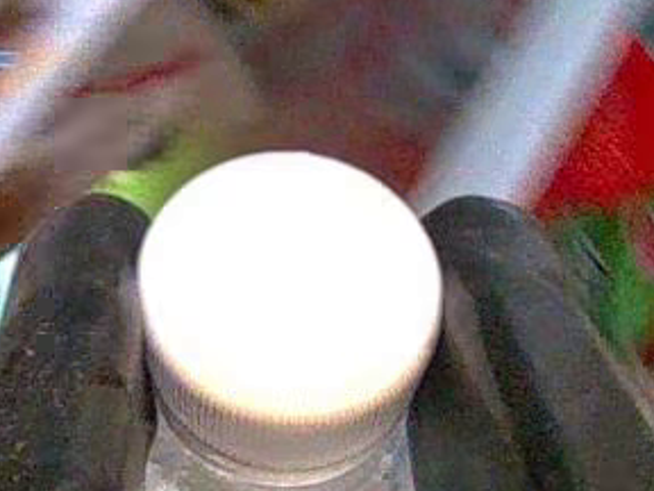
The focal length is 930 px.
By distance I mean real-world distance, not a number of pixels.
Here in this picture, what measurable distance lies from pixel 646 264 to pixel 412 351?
38.2cm

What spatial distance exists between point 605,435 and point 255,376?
0.027 m

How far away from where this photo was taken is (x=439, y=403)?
3.31 inches

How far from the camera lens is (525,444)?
67mm

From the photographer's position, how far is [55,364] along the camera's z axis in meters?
0.068

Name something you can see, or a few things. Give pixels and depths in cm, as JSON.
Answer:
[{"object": "white cap", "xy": [291, 285], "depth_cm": 8.1}]

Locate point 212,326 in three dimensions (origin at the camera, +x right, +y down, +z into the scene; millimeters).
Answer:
(-10, 7, 79)

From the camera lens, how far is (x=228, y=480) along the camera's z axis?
90 mm

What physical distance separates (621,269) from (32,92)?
0.315m

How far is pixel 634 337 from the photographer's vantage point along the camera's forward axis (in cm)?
43.4

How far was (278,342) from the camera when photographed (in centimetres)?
7.9

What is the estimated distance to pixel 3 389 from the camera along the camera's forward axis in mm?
65

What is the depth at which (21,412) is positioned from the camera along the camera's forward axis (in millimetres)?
63

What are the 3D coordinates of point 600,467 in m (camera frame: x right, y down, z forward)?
(0.018, 0.014, 0.064)
